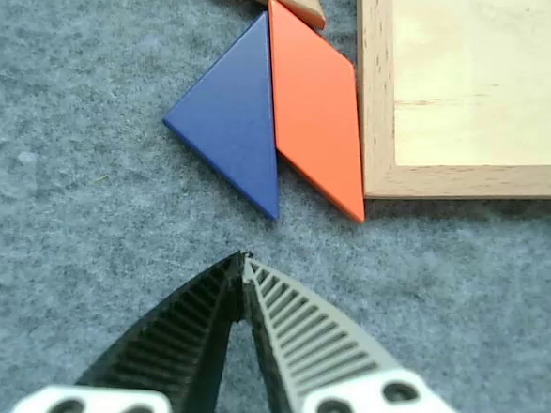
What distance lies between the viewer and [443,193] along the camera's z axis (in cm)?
12.8

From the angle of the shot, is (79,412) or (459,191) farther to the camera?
(459,191)

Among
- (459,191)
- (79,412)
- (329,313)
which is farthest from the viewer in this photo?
(459,191)

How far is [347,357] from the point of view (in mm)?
83

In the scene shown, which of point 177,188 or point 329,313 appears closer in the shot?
point 329,313

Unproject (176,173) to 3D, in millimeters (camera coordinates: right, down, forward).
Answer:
(-32, -11, 135)

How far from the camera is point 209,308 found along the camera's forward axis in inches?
4.06

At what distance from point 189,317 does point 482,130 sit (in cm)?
10.3

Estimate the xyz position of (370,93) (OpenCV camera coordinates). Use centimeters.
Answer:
(2.9, -3.4, 12.9)

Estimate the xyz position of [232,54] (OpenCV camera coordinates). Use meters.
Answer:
(-0.013, -0.046, 0.129)

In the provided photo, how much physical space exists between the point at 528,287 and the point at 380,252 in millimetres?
46

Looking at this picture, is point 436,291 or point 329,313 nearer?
point 329,313

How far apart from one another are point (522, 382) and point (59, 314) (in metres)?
0.143

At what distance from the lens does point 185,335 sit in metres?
0.093

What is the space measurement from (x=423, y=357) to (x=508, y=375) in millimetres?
26

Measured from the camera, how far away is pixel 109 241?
0.134 meters

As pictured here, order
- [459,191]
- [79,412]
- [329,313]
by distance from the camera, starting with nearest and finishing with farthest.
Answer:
[79,412] < [329,313] < [459,191]

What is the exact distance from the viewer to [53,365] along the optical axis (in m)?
0.131

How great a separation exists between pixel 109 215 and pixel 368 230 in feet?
0.269

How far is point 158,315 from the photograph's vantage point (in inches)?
3.83

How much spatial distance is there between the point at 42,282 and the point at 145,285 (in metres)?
0.033

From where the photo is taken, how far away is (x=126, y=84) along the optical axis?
0.137m

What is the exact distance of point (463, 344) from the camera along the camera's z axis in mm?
130
